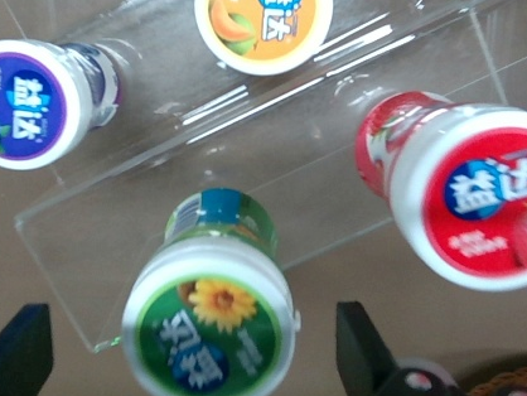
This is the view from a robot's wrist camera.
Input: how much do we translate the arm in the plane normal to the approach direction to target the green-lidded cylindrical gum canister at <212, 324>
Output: right by 5 mm; down by 2 mm
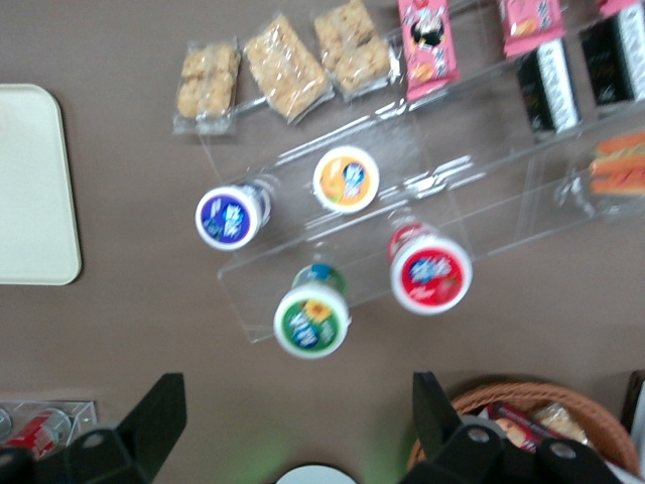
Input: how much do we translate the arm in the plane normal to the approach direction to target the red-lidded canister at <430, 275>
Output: right by 83 mm; up by 14 mm
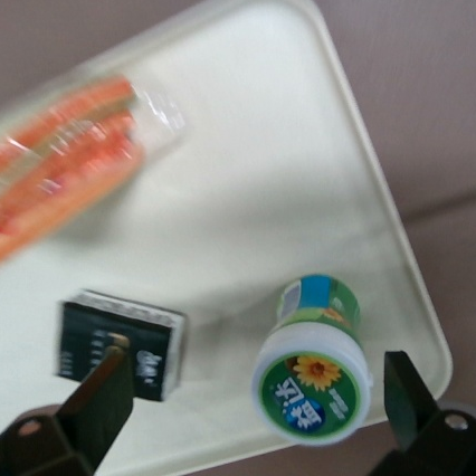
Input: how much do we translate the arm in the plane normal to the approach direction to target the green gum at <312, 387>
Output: right by 20 mm; down by 30 mm
